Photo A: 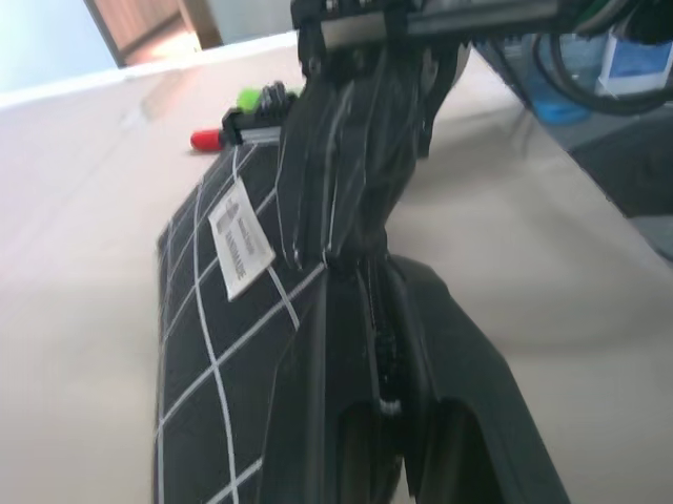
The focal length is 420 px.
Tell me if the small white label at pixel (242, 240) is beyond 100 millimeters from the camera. Yes
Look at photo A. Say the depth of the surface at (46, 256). 326 millimeters
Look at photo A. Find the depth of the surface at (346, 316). 70 millimeters
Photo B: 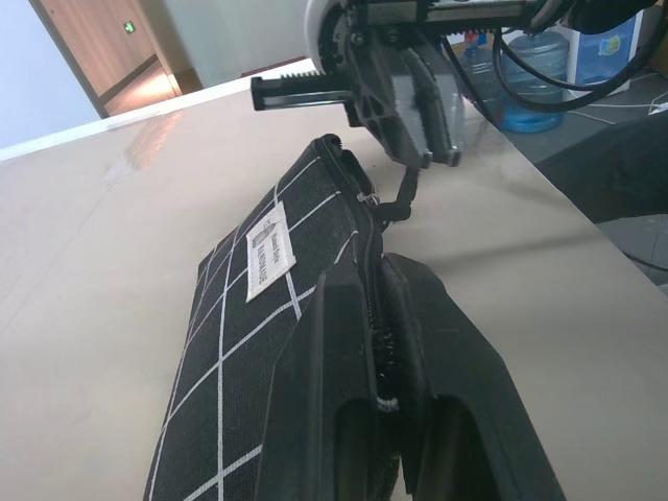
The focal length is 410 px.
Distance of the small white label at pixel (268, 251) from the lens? 171 millimeters
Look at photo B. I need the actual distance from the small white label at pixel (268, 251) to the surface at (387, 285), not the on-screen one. 96 millimeters
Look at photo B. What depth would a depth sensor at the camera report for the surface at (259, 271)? 166 millimeters
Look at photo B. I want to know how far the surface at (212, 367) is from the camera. 146 millimeters
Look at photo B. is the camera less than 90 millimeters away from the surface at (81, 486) No
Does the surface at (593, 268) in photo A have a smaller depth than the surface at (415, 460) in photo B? No
